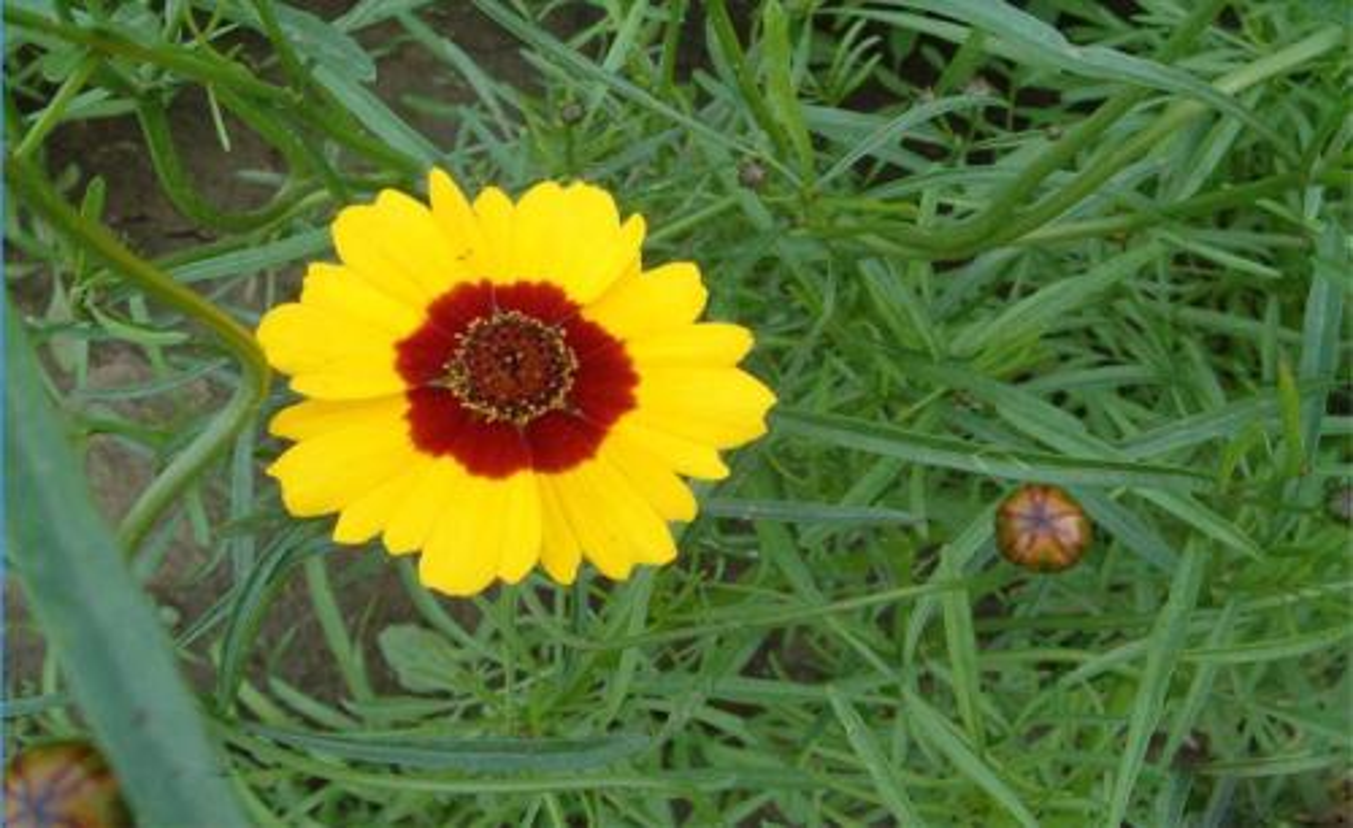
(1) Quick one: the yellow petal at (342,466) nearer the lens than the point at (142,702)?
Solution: No.
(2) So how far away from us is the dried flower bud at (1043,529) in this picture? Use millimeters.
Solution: 216 mm from the camera.
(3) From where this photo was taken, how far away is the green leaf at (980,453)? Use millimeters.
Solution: Approximately 206 mm.
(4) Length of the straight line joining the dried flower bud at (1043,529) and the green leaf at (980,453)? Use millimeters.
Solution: About 13 mm apart.
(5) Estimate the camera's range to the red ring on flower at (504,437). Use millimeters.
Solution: It's 200 mm away.
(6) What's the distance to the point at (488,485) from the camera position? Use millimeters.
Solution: Roughly 195 mm.
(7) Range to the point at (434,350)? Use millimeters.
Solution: Approximately 199 mm.
